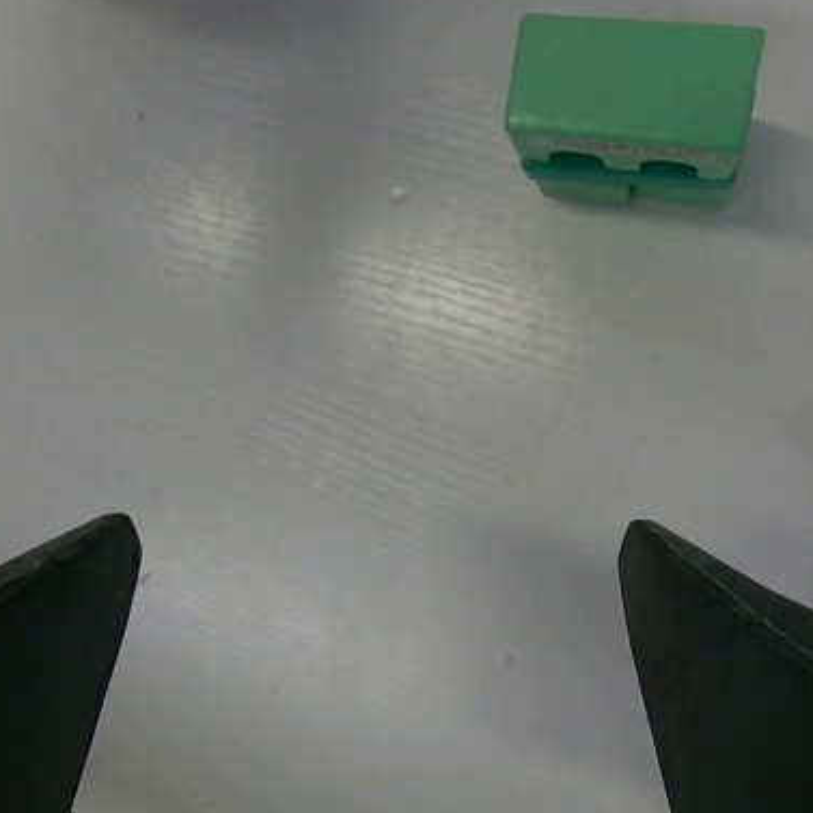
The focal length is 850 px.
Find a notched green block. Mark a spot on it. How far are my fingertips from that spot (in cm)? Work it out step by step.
Where the fingertips would meet: at (374, 538), depth ≈ 14.9 cm
Notched green block: at (615, 100), depth ≈ 20.8 cm
Ahead = object depth - fingertip depth = 20.8 - 14.9 = 5.9 cm
Right of the fingertips ≈ 5.7 cm
Down from the fingertips ≈ -10.0 cm
Distance = √(ahead² + right² + down²) = √(5.9² + 5.7² + (-10.0)²) = 12.9 cm
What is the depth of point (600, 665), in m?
0.29
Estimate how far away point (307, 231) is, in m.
0.31
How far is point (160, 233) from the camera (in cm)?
32.5
